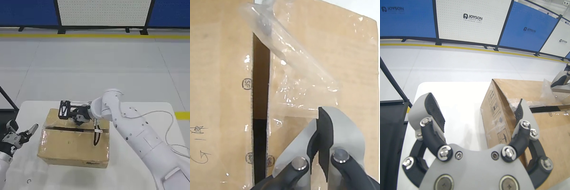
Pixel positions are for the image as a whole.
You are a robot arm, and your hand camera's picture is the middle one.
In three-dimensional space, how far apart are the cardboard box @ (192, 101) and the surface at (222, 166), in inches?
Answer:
2.4 inches
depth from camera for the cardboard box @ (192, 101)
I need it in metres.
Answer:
0.159 metres
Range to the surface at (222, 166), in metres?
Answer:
0.145 metres
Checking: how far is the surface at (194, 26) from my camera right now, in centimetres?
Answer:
16.7 centimetres
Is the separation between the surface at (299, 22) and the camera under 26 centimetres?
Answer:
yes
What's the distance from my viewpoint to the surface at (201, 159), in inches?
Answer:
5.9 inches
